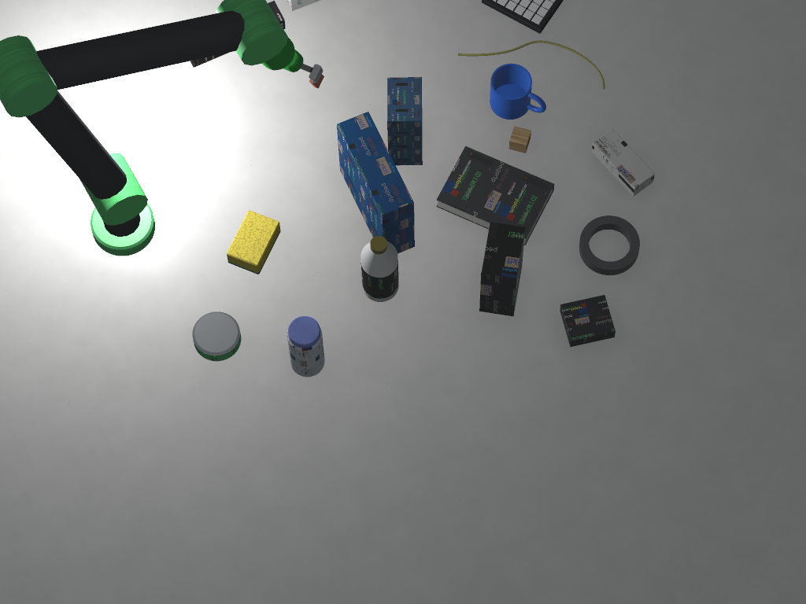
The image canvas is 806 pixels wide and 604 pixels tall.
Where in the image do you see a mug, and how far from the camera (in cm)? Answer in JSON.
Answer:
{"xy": [512, 92], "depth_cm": 464.3}

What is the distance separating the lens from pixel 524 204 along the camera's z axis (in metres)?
4.521

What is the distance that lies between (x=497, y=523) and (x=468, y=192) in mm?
629

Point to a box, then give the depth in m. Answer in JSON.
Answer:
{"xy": [404, 120], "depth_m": 4.430}

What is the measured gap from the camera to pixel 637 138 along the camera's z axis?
4.606m

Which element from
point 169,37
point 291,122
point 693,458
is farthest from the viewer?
point 291,122

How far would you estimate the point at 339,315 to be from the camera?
4.466 meters

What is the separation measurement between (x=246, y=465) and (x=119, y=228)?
495 mm

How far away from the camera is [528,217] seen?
4510 mm

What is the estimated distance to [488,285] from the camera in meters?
4.355

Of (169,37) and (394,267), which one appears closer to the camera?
(169,37)

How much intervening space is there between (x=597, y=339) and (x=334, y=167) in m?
0.589

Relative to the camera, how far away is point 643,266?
4.500 metres

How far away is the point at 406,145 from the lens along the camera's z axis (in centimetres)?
451.6

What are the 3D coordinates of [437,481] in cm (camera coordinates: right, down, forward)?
(6.0, 31.4, 433.6)

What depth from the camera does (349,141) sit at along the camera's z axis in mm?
4402

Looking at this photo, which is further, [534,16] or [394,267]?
[534,16]

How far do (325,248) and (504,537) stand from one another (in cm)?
63.8

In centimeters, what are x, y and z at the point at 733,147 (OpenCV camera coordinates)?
(61.3, -28.6, 459.6)
